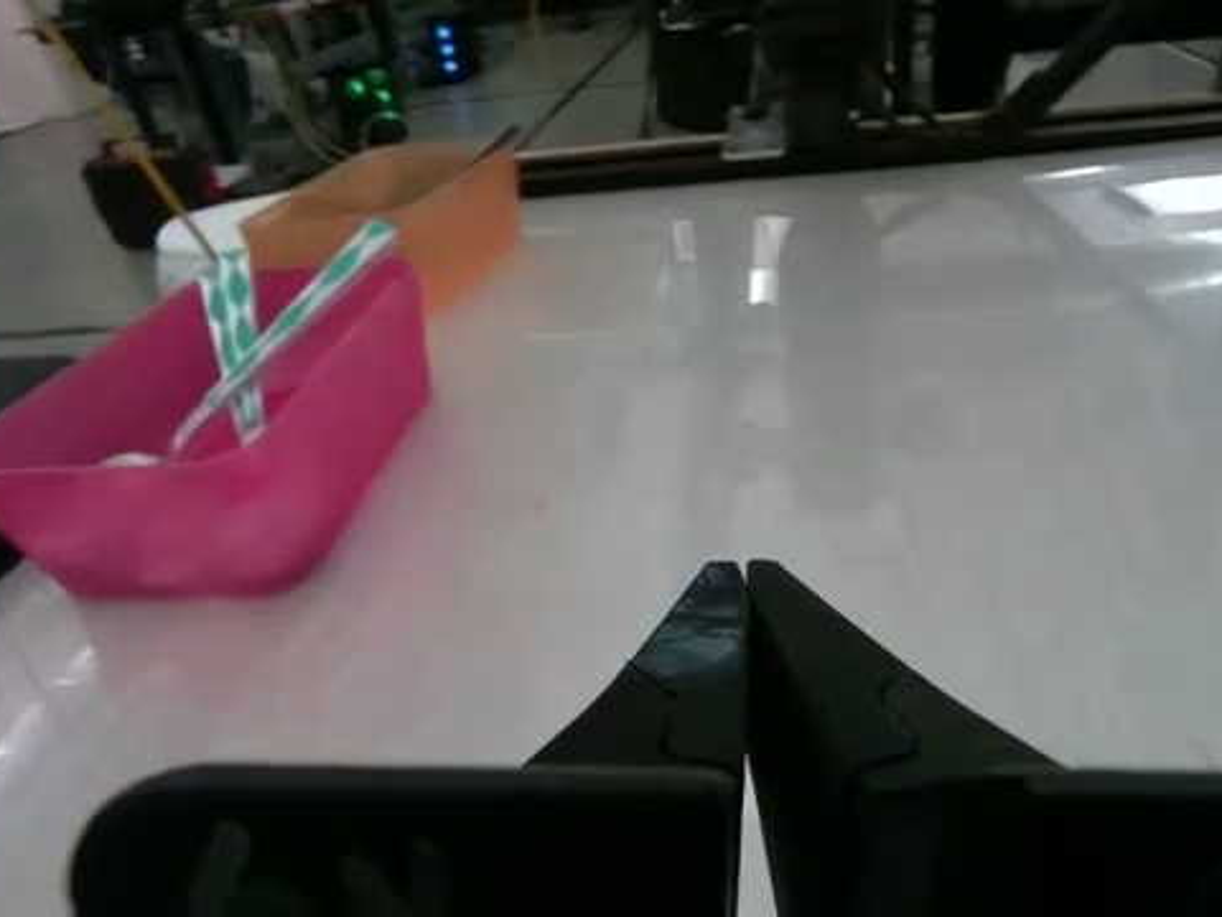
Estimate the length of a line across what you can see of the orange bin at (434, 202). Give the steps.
Physical size ~ 18.0 cm
Edges: (243, 226), (518, 226)
Apparent size = 518 - 243 = 275 px
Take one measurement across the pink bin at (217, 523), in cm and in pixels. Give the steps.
Physical size ~ 19.4 cm
Edges: (45, 569), (420, 310)
Apparent size = sqrt((420 - 45)**2 + (569 - 310)**2) = 456 px
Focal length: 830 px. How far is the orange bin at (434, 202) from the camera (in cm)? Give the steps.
Distance from the camera = focal length * physical size / apparent size = 830 * 18.0 / 275 = 54.3 cm
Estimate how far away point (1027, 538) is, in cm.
28.9
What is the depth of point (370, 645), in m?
0.291
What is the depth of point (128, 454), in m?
0.361
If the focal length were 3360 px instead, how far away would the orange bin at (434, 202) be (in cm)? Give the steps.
Distance from the camera = focal length * physical size / apparent size = 3360 * 18.0 / 275 = 219.9 cm
